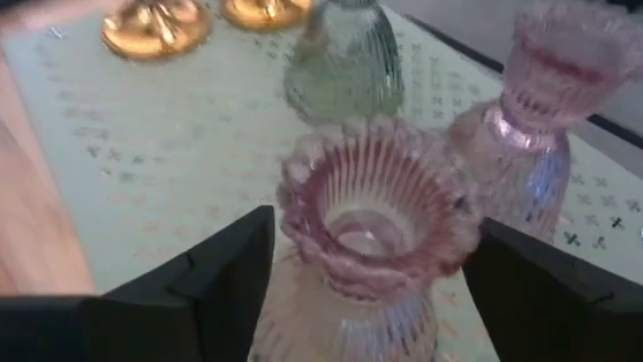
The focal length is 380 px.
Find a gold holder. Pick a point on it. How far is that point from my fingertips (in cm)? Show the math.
Where the fingertips would meet: pixel (368, 223), depth ≈ 10.9 cm
Gold holder: pixel (158, 28), depth ≈ 22.6 cm
Forward = object depth - fingertip depth = 22.6 - 10.9 = 11.7 cm
Right of the fingertips ≈ -11.5 cm
Down from the fingertips ≈ -9.8 cm
Straight-line distance = sqrt(forward^2 + right^2 + down^2) = sqrt(11.7^2 + (-11.5)^2 + (-9.8)^2) = 19.1 cm
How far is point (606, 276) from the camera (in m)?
0.065
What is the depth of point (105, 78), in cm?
21.3
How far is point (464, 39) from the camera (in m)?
2.011
